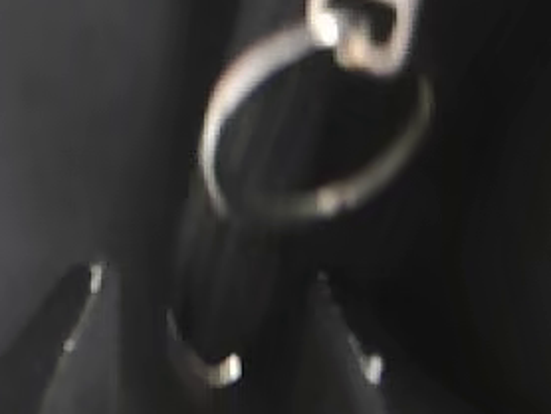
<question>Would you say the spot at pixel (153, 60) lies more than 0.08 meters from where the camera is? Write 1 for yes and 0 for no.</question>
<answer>1</answer>
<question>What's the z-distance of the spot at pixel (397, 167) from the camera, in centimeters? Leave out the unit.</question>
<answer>10.2</answer>
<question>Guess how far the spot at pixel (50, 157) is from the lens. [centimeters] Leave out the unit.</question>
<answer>12.1</answer>
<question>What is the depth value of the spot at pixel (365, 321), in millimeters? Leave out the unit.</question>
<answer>104</answer>
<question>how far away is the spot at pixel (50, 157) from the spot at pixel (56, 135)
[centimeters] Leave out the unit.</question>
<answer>0.3</answer>
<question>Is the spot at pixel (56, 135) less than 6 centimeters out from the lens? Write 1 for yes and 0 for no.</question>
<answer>0</answer>
